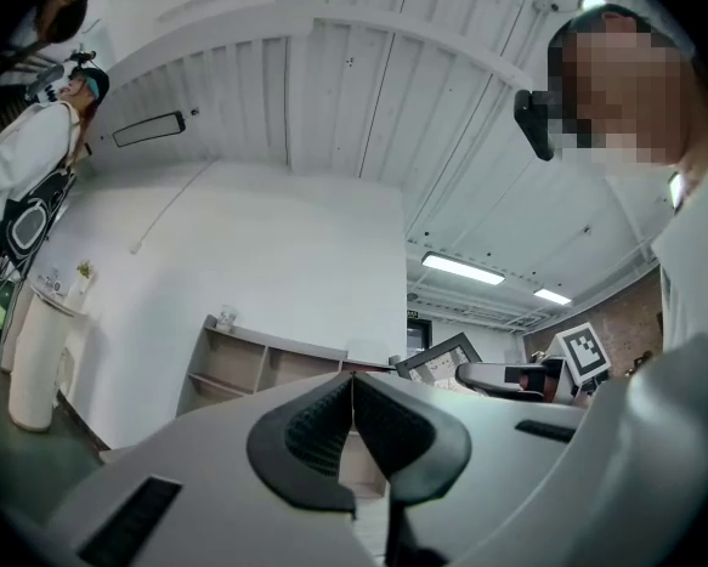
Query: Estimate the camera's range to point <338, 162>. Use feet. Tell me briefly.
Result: Depth: 5.0 feet.
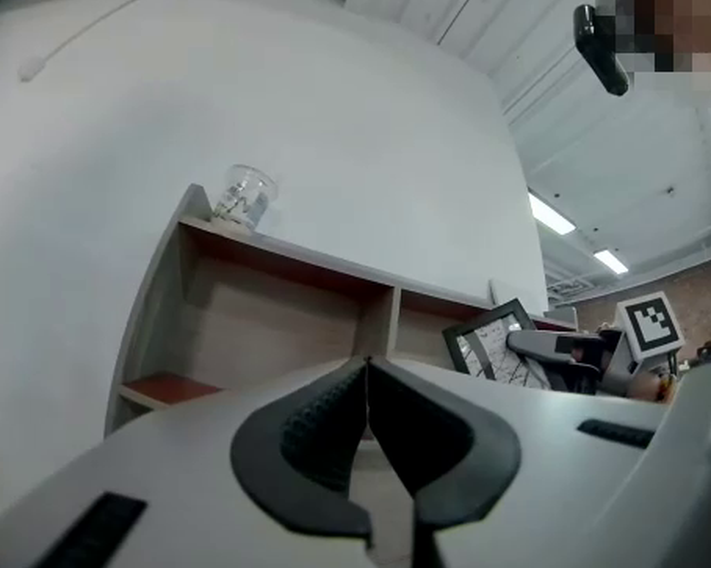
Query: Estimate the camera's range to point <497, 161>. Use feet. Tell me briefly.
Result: Depth: 2.5 feet.
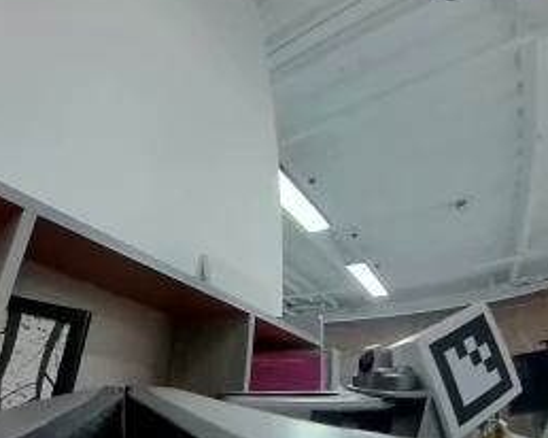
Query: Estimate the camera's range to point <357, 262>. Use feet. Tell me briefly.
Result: Depth: 11.3 feet.
